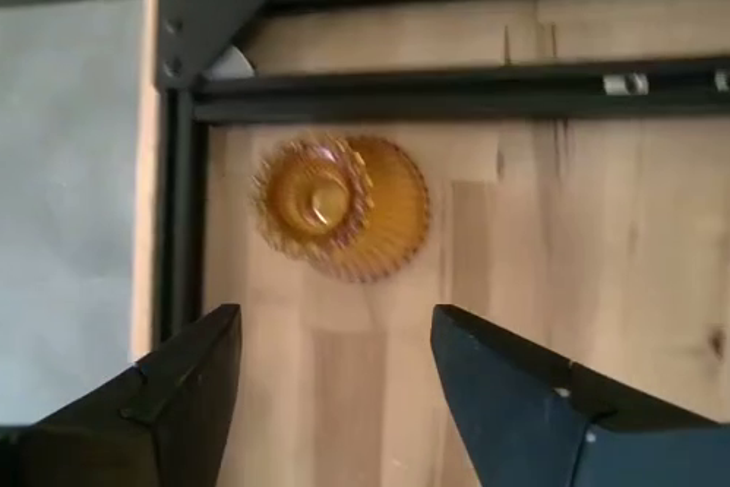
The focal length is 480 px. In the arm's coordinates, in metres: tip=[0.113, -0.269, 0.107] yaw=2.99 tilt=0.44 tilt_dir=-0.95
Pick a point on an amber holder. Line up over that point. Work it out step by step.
Amber holder: pixel (338, 208)
Where the gripper would land: (402, 268)
Gap right in the image ≈ -0.013 m
Gap up in the image ≈ 0.026 m
Image right, in the arm's axes = (cos(yaw), sin(yaw)) = (cos(2.99), sin(2.99)) = (-0.989, 0.151)
Image up, in the arm's axes = (-sin(yaw), cos(yaw)) = (-0.151, -0.989)
Move = gap right · image right + gap up · image up = -0.013 · (-0.989, 0.151) + 0.026 · (-0.151, -0.989) = (0.009, -0.028) m
Target = tip + move = (0.113, -0.269) + (0.009, -0.028) = (0.122, -0.297) m
Distance to move = √(0.009² + (-0.028)²) = 0.029 m
Lined up already (within 0.02 m)? 0.029 ≥ 0.02, so no
